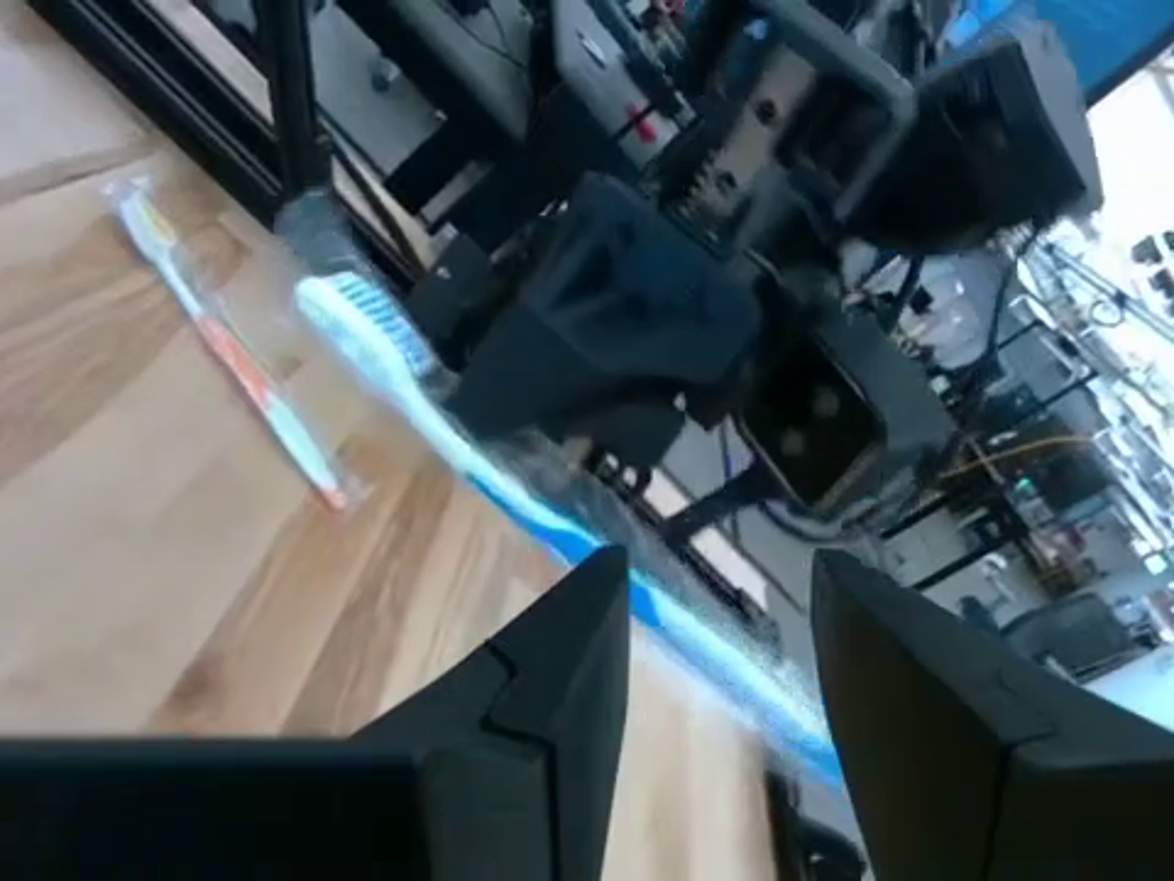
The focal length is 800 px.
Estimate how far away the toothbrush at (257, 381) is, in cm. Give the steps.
True span ≈ 19.5 cm
Edges: (126, 197), (344, 504)
Apparent span = sqrt((344 - 126)^2 + (504 - 197)^2) = 377 px
Depth = focal length * true span / apparent span = 800 * 19.5 / 377 = 41.4 cm
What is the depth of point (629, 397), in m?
0.207
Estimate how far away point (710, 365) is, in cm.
20.7
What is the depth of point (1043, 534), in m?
4.756
